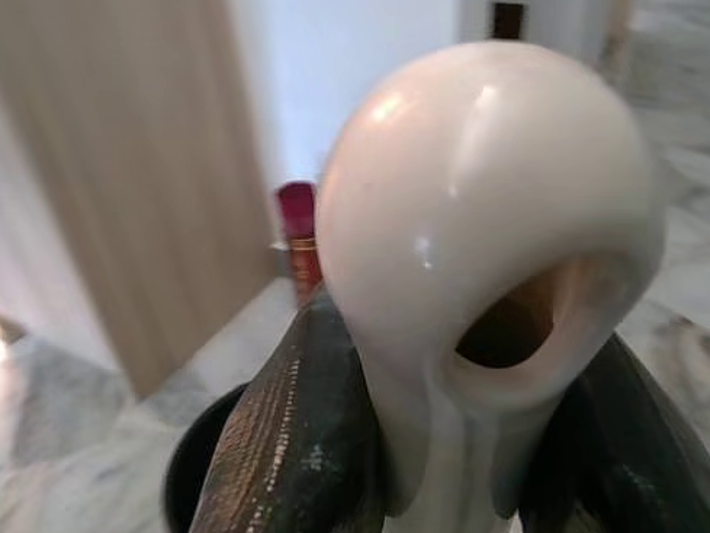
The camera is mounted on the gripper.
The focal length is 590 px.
deeper object, the surface at (121, 241) vs the surface at (440, 414): The surface at (121, 241)
depth at the surface at (703, 394): 104.7 centimetres
estimated depth of the surface at (9, 189): 92.8 centimetres
camera range to the surface at (127, 189): 100.1 centimetres
